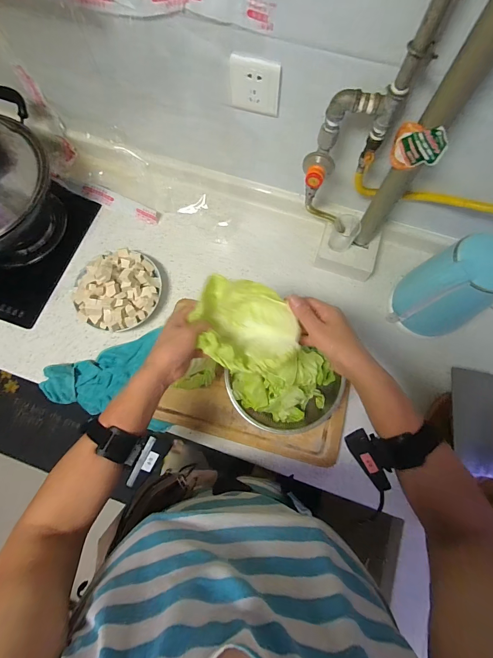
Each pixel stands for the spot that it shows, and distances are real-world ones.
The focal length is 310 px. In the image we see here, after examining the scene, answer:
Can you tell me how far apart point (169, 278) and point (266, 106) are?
0.394 metres

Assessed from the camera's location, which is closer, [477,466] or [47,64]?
[477,466]

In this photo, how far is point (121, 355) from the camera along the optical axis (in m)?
0.689

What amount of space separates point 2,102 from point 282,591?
1.012 meters

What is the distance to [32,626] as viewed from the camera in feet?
0.781

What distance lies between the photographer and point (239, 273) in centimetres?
74.2

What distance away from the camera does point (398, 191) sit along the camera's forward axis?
1.801ft

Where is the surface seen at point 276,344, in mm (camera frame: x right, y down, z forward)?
(43, 22, 454)

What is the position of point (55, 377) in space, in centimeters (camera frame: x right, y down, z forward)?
(-39.1, 9.8, 64.1)

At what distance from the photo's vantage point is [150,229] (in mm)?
779

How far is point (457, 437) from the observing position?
0.607m

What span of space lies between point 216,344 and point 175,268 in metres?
0.378

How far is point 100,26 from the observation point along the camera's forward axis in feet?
1.760

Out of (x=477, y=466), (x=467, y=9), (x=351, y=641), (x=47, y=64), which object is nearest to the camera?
(x=351, y=641)

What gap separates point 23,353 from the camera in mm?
691

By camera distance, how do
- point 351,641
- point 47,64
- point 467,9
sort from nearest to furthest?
point 351,641
point 467,9
point 47,64

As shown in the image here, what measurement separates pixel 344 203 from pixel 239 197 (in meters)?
0.250

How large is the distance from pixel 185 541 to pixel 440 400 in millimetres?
524

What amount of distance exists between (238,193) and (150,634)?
2.503 feet

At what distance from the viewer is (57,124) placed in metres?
0.786

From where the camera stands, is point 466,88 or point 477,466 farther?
point 477,466

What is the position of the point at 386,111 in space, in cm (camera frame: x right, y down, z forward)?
(20.7, -32.1, 46.4)

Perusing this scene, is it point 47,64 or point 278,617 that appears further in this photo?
point 47,64
